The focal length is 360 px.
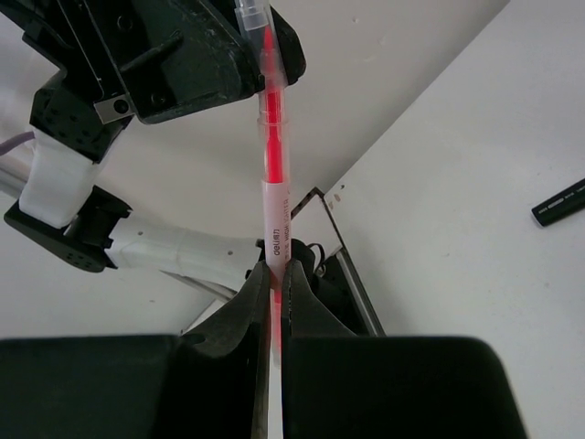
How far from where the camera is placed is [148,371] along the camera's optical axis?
1.26 inches

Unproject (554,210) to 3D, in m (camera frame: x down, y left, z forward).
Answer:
(-0.011, -0.247, 0.338)

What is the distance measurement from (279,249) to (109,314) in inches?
34.84

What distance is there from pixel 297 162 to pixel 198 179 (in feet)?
0.662

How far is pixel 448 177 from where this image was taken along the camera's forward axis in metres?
0.488

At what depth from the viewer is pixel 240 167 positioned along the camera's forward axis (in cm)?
72.3

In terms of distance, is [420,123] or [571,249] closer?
[571,249]

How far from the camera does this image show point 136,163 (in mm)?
688

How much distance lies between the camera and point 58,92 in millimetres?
243

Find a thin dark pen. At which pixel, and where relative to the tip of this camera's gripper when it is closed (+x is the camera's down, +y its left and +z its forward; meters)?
[558,204], offset (-0.036, -0.255, 0.188)

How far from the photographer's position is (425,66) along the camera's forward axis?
2.173 ft

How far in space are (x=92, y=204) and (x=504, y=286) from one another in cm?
47.2

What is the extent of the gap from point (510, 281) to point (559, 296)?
4.5 cm

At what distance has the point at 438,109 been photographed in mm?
587

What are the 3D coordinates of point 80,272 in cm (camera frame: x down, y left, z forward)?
(11.0, 46.9, 78.6)

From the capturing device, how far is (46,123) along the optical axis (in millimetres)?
271

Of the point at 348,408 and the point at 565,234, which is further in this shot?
the point at 565,234

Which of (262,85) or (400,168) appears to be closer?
(262,85)
